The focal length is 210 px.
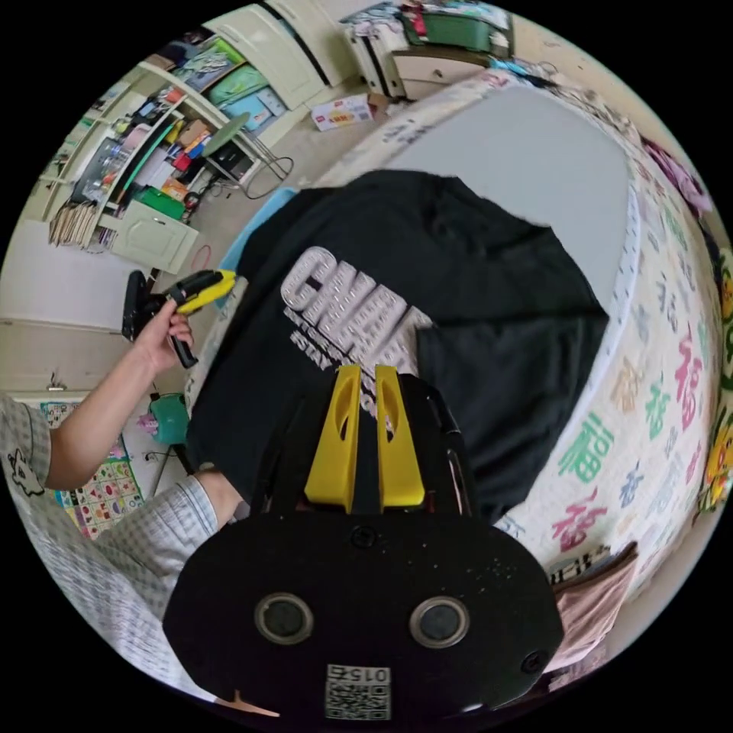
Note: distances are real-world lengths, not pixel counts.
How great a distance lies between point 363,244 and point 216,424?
0.423 metres

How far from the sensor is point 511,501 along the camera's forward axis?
239 millimetres

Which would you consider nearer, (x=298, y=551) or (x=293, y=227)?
(x=298, y=551)

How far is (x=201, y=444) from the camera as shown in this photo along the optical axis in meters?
0.366

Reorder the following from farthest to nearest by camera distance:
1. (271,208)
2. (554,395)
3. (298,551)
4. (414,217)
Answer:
(271,208)
(414,217)
(554,395)
(298,551)

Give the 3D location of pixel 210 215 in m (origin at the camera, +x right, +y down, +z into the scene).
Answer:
(-1.289, -1.281, 1.208)

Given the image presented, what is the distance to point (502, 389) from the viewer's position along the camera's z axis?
0.813 ft

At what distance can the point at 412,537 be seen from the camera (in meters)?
0.044

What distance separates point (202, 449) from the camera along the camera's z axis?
1.201 ft

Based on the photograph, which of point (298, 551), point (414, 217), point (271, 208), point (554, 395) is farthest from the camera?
point (271, 208)

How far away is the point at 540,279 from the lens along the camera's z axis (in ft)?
0.725

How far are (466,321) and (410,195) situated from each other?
8.75 inches

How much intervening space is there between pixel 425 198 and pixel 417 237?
7.8 centimetres

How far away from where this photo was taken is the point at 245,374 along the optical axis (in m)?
0.343

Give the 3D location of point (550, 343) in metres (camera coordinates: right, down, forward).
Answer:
(0.242, -0.036, 0.219)

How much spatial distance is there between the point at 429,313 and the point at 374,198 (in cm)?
21.4

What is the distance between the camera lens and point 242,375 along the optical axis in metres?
0.345

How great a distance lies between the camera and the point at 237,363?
1.139 feet

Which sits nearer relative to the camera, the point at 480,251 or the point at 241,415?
the point at 480,251

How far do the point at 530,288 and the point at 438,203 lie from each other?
187 millimetres

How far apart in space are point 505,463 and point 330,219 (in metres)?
0.461

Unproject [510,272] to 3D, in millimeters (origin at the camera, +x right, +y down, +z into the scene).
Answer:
(199, -135, 238)

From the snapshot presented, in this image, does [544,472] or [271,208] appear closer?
[544,472]
